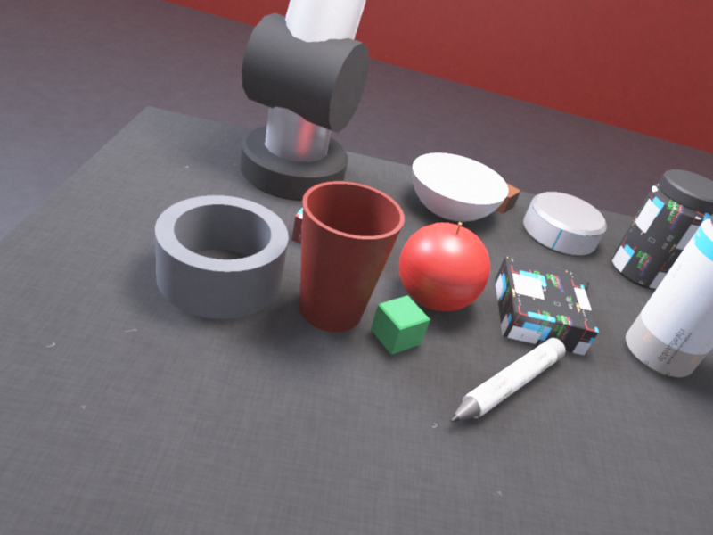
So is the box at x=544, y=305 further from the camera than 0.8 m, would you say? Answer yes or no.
no

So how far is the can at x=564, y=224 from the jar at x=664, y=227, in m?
0.09 m

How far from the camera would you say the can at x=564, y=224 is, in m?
0.60 m

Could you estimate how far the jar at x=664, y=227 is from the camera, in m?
0.55 m

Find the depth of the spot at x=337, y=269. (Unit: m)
0.40 m

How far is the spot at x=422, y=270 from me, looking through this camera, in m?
0.46 m

